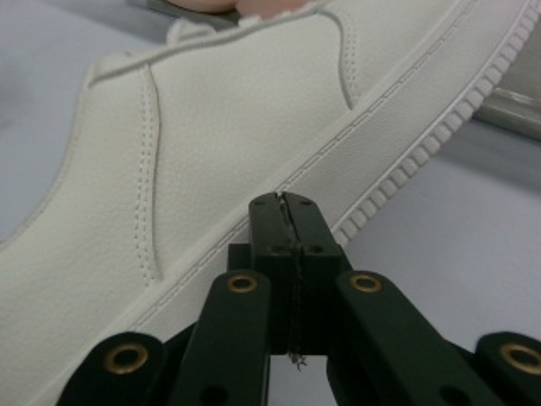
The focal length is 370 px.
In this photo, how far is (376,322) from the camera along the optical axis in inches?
2.44

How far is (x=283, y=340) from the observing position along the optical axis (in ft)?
0.27

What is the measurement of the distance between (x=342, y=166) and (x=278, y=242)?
6.6cm

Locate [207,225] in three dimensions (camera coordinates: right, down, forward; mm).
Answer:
(-25, 9, 145)

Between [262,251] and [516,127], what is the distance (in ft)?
0.76

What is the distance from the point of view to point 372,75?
0.513 feet

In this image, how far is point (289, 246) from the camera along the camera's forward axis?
84 mm

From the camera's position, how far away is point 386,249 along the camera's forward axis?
0.655ft

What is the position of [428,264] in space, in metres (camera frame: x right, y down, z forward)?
(0.081, 0.032, 0.194)

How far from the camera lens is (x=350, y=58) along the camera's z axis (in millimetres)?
162

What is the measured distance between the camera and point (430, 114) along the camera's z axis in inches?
5.78

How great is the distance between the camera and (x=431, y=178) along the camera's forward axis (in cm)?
22.5

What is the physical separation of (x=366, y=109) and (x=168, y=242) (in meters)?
0.10

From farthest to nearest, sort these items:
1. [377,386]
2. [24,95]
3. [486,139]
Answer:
[24,95] > [486,139] > [377,386]

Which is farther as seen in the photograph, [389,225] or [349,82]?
[389,225]

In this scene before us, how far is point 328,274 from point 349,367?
18 mm

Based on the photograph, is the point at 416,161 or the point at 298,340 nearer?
the point at 298,340

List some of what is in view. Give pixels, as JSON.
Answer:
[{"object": "sneaker", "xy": [229, 144]}]
